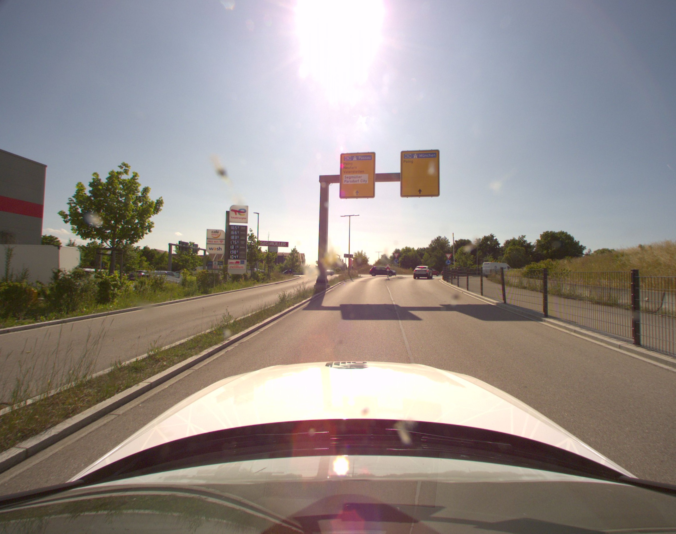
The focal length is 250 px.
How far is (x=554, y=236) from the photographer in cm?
7110

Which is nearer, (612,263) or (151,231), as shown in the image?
(151,231)

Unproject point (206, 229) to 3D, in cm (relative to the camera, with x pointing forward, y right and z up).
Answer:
(1911, -1027, 269)

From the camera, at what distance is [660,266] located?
12.2 metres

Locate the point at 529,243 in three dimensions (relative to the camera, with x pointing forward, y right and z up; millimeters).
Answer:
(75204, 55499, 6367)

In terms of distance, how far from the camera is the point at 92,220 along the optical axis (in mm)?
9460

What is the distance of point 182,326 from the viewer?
6338 millimetres

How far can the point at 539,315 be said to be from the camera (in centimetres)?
712

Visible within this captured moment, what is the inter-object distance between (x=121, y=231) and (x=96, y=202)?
129 cm

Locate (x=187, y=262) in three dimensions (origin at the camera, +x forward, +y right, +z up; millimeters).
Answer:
(43059, -26473, 566)

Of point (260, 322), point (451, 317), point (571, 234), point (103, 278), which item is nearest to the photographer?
point (260, 322)

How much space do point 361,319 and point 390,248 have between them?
21.9 meters

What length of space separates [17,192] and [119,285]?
1832 cm

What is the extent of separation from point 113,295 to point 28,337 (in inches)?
161

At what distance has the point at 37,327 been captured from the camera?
18.9 ft

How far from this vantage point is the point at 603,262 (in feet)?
62.7

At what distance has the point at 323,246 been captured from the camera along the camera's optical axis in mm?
16789

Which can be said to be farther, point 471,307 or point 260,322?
point 471,307

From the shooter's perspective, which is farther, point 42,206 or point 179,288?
point 42,206

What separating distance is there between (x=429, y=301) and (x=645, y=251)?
61.5 feet

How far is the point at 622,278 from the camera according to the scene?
14.8m

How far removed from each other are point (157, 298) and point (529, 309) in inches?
536

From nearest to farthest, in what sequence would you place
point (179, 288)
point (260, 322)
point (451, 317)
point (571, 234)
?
point (260, 322) < point (451, 317) < point (179, 288) < point (571, 234)
